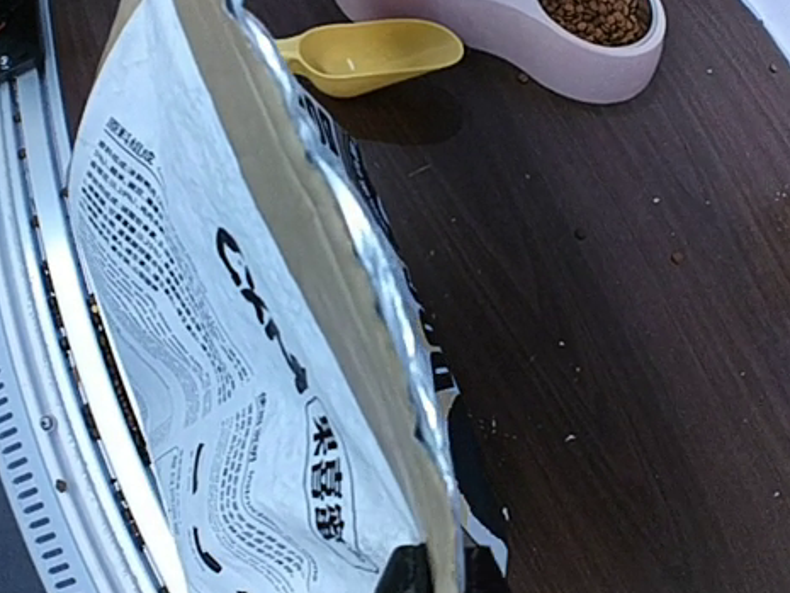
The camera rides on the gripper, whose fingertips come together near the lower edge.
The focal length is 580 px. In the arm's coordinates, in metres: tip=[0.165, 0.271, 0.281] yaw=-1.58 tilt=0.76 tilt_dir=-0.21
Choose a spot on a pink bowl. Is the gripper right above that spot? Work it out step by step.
Pink bowl: at (481, 21)
Going straight down, the gripper lands at: (444, 569)
Offset right in the image: about 0.084 m
Offset up in the image: about 0.349 m
Image right, in the arm's axes = (cos(yaw), sin(yaw)) = (cos(-1.58), sin(-1.58)) = (-0.009, -1.000)
Image up, in the arm's axes = (-sin(yaw), cos(yaw)) = (1.000, -0.009)
Move = offset right * image right + offset up * image up = 0.084 * (-0.009, -1.000) + 0.349 * (1.000, -0.009) = (0.348, -0.087) m
New position = tip + move = (0.165, 0.271) + (0.348, -0.087) = (0.513, 0.184) m
Distance to move = sqrt(0.348^2 + (-0.087)^2) = 0.359 m
Lined up (within 0.02 m)? 0.359 >= 0.02, so no
